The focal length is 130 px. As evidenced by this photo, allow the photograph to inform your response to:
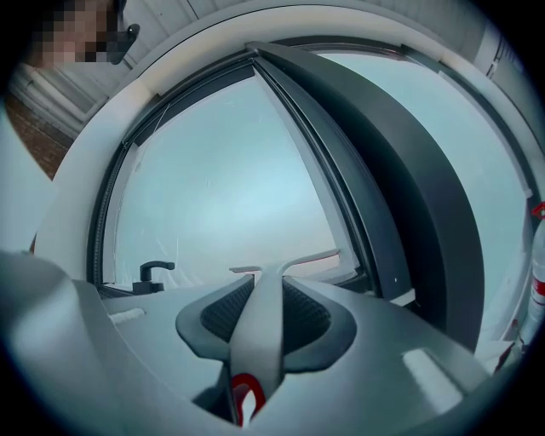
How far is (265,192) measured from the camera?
218 mm

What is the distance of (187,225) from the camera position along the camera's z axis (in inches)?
9.40

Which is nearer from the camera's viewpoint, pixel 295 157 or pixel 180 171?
pixel 295 157

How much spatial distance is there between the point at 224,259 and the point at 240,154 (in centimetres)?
21.3

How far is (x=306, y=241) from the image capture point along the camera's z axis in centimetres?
18.0

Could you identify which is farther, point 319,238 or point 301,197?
point 301,197

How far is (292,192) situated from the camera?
20.7 centimetres

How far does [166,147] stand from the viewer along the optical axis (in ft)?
1.249

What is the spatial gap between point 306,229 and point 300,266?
55 mm

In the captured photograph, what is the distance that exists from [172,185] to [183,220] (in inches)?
5.08

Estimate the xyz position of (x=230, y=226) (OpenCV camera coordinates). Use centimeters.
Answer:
(-7.1, 2.0, 21.4)

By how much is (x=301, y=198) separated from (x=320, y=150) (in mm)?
80

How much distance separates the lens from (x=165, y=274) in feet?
0.675

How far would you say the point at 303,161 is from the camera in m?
0.216

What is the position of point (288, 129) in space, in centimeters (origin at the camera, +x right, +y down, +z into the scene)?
(3.5, -18.5, 24.9)

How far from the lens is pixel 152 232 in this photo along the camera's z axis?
0.265 meters

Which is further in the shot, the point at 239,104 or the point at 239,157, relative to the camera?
the point at 239,104

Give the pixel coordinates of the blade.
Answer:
[289,263]
